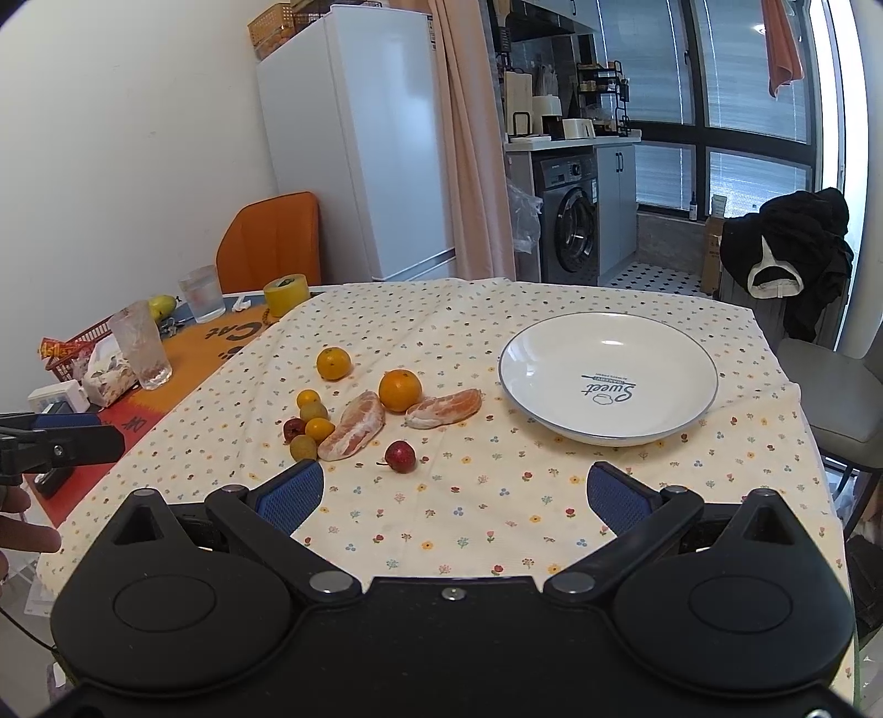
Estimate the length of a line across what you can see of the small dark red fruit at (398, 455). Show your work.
True size ≈ 2.7 cm
Endpoints: (389, 445), (412, 469)
Size in pixels = √((412 − 389)² + (469 − 445)²) = 33 px
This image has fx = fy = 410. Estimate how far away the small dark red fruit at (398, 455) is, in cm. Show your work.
Depth = focal length × true size ÷ size in pixels = 410 × 2.7 ÷ 33 = 33.5 cm
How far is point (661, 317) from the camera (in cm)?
49.7
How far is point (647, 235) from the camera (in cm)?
254.8
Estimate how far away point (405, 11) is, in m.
0.928
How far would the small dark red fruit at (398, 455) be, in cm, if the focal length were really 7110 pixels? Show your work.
Depth = focal length × true size ÷ size in pixels = 7110 × 2.7 ÷ 33 = 581.7 cm
